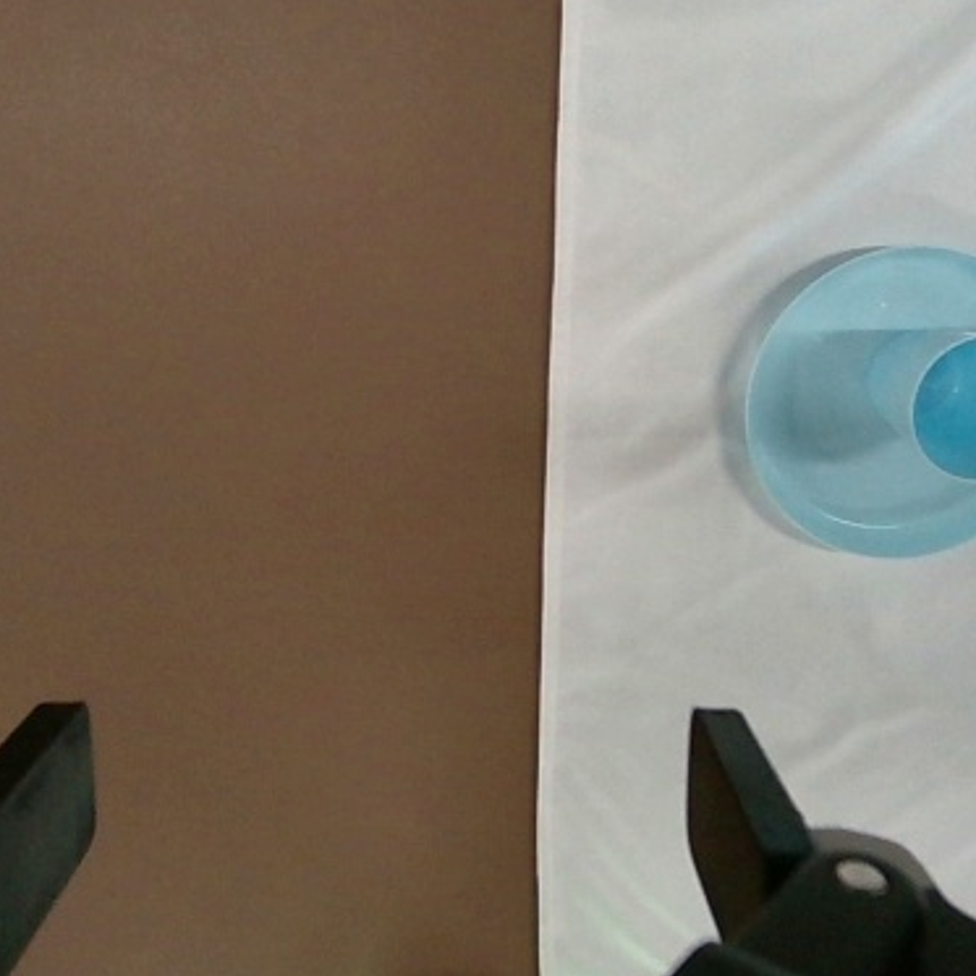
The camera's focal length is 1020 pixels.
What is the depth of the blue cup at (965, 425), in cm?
56.1
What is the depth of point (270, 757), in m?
0.651
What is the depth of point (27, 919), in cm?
12.6
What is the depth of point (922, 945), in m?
0.098
